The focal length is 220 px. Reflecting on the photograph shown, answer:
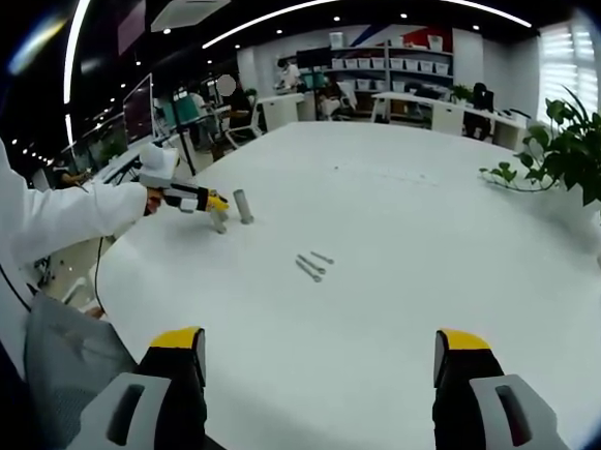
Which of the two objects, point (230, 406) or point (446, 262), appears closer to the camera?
point (230, 406)

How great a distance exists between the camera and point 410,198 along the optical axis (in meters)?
0.41

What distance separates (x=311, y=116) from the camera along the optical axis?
3.69m

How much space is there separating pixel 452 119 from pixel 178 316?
2.97 m

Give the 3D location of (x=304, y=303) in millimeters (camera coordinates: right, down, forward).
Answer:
(5, 96, 256)

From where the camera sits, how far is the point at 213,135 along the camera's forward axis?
2.18 metres

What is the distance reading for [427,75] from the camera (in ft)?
10.80

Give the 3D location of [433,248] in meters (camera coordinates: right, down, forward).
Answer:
(0.202, 0.034, 0.289)

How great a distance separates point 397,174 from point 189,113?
186.0 centimetres

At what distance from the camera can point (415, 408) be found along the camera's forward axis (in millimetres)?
131

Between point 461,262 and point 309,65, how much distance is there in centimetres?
406.6

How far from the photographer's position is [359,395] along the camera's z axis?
0.16 m

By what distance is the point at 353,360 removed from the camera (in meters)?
0.19

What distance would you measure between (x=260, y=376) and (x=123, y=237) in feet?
1.76

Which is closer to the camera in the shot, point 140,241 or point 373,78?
point 140,241

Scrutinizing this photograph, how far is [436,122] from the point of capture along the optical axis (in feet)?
6.95

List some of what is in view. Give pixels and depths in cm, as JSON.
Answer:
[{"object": "cotter pins", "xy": [310, 265], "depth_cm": 30.4}]

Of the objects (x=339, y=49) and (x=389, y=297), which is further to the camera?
(x=339, y=49)
